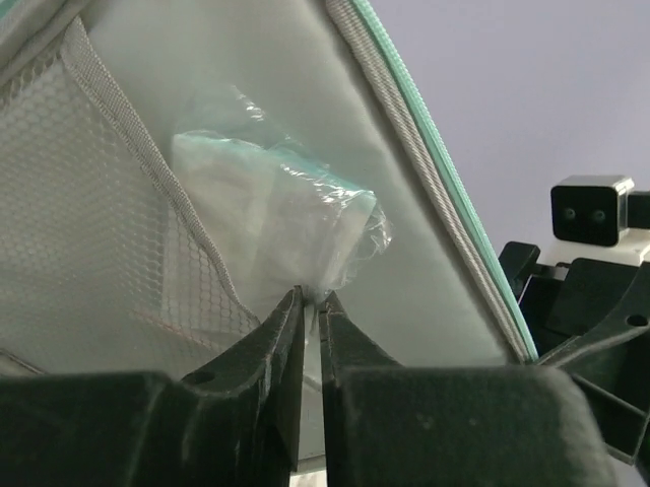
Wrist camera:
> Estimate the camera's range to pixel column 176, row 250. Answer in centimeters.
15.9 cm
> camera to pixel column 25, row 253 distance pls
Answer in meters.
0.164 m
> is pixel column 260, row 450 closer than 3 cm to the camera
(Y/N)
N
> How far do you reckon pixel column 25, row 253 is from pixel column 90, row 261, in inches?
1.0 in
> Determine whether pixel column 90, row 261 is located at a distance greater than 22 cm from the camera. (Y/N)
N
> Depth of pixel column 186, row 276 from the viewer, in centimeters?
16.5 cm
